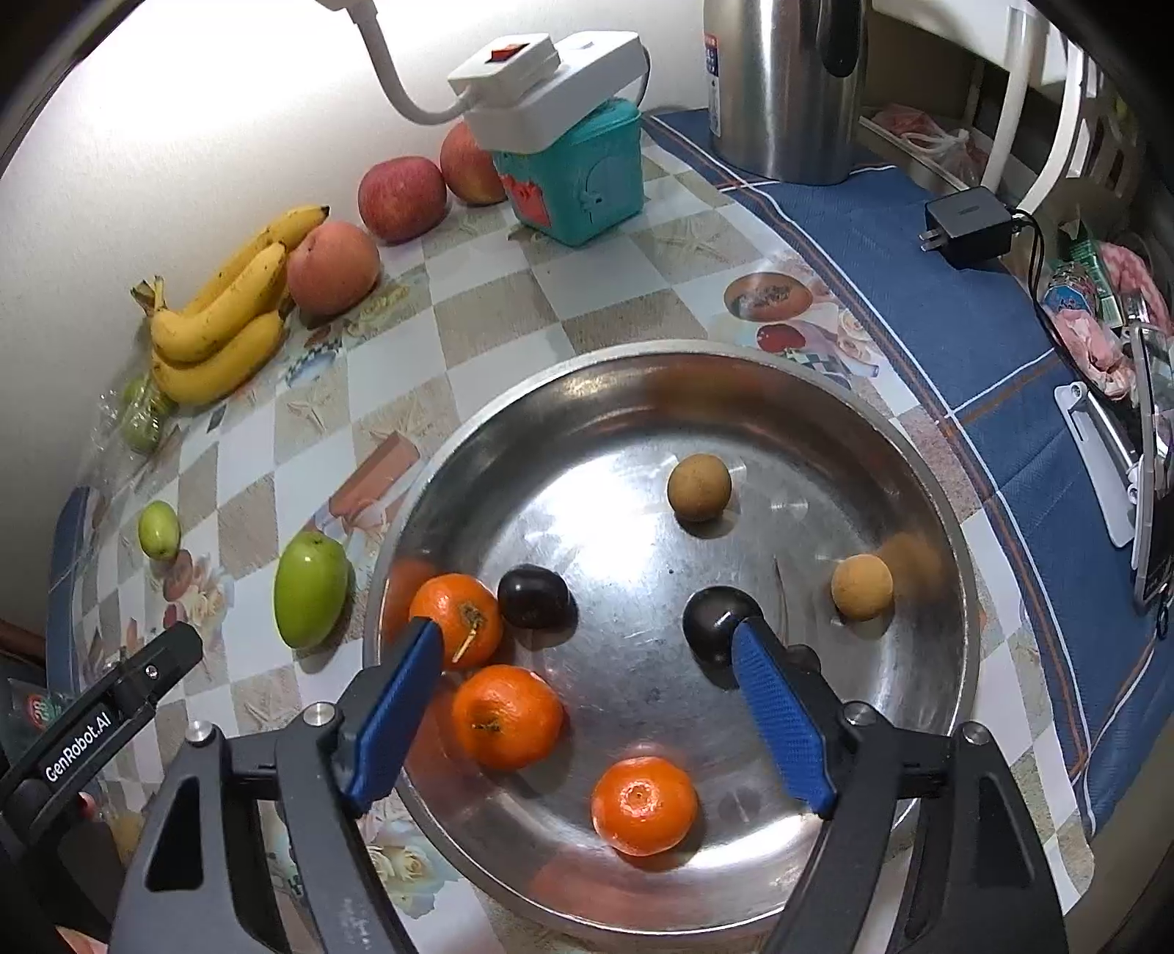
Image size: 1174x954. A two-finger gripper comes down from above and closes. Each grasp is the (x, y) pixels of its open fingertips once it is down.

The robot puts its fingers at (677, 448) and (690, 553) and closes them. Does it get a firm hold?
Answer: Yes

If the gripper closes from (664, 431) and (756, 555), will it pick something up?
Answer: Yes

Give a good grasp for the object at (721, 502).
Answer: [[642, 487], [752, 507]]

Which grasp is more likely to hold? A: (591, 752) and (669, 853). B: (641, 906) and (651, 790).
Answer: A

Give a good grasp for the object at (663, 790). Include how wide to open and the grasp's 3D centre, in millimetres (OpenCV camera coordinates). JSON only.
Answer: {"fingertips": [[567, 788], [722, 804]], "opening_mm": 59, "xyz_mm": [22, 110, 142]}

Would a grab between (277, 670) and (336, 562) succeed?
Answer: No

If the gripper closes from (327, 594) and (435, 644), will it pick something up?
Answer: No

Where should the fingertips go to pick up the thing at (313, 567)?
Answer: [[292, 651], [357, 539]]

